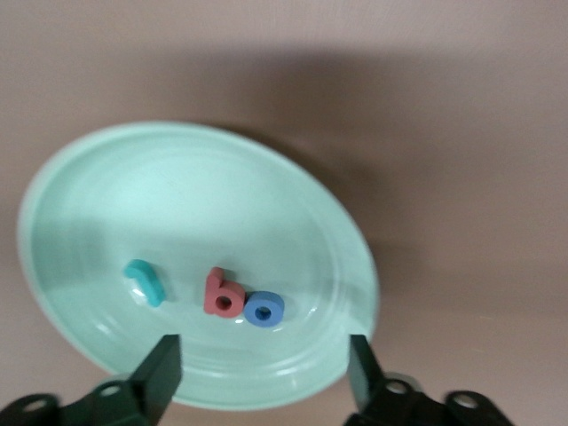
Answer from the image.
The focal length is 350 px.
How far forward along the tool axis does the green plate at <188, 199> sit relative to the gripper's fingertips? Close to 22 millimeters.
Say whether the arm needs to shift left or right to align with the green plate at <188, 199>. Left for the green plate at <188, 199>.
